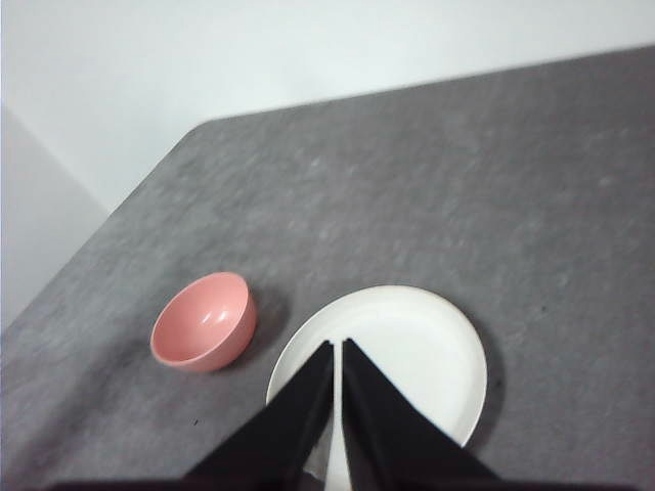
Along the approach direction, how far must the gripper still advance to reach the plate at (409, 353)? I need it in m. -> 0.260m
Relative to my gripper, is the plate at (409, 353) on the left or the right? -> right
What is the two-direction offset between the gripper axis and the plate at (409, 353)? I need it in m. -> right by 0.069m and down by 0.179m
